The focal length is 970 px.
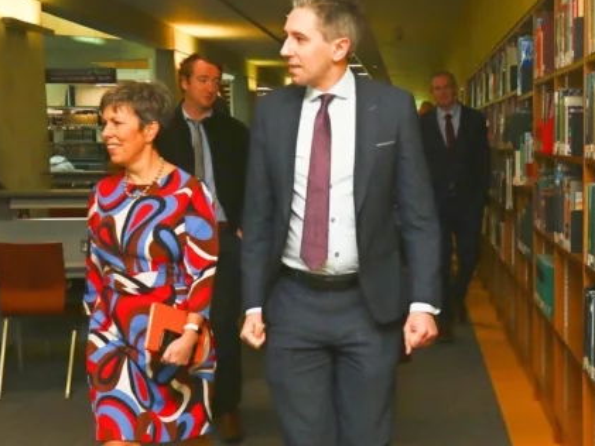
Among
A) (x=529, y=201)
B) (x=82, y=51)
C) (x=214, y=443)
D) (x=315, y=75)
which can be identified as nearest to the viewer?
(x=315, y=75)

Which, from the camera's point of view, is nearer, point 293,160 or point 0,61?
point 293,160

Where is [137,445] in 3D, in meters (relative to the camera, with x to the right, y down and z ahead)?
(-0.47, 0.65, 2.87)

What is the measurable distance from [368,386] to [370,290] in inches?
10.5

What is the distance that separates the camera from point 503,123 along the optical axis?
7.02m

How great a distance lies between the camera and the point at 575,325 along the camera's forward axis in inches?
157

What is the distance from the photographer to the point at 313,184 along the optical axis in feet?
8.25

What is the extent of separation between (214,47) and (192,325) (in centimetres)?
1715

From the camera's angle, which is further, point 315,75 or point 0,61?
point 0,61

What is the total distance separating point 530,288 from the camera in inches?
210

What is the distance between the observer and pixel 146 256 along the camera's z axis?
9.24ft

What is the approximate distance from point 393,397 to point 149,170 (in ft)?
3.23

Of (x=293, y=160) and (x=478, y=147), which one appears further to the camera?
(x=478, y=147)

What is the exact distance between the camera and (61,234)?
587cm

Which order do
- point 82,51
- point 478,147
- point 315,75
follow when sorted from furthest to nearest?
point 82,51, point 478,147, point 315,75

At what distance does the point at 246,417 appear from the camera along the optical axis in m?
4.73

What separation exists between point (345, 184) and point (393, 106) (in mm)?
244

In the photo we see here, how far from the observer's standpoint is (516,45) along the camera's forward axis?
596 centimetres

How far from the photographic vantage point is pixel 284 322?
2.59 metres

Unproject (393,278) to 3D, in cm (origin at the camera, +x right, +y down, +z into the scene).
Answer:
(26, 15, 256)

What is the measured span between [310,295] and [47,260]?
9.78 feet

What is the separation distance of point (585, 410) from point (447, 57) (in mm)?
15540

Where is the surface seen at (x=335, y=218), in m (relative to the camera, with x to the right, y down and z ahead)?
(0.10, -0.01, 2.52)
